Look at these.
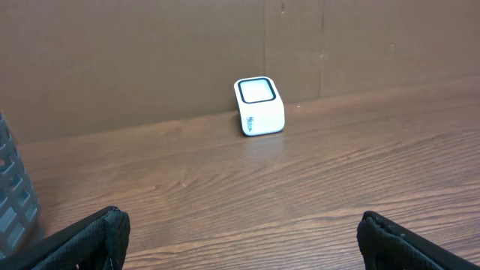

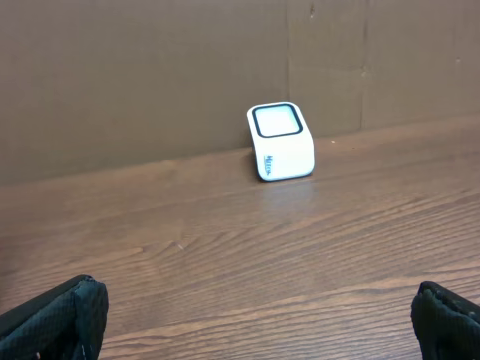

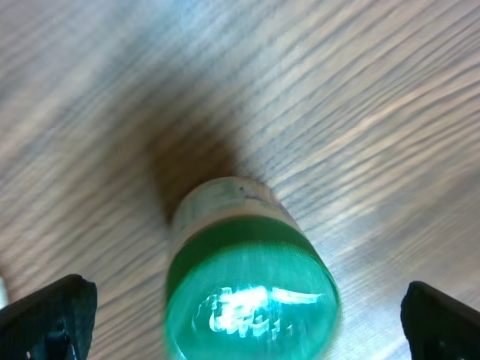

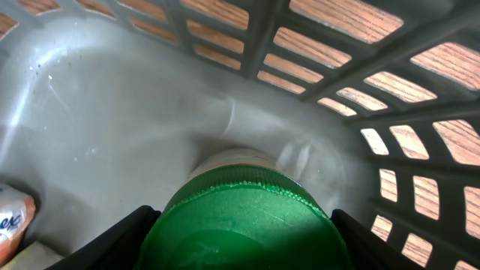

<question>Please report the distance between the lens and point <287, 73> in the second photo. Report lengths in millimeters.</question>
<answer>I'd say 589mm.</answer>
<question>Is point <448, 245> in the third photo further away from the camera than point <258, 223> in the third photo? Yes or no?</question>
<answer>Yes.</answer>
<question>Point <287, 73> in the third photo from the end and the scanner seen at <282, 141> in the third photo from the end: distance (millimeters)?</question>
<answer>Looks like 171mm.</answer>
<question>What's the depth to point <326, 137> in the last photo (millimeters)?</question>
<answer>I'd say 150mm.</answer>
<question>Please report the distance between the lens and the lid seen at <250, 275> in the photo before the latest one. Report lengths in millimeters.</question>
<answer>109mm, roughly.</answer>
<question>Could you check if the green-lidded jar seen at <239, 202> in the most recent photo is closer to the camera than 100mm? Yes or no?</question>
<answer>Yes.</answer>
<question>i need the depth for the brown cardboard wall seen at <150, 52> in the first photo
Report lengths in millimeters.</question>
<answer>Roughly 558mm.</answer>
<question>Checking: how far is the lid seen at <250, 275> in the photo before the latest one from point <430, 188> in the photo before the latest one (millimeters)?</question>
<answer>Roughly 159mm in a straight line.</answer>
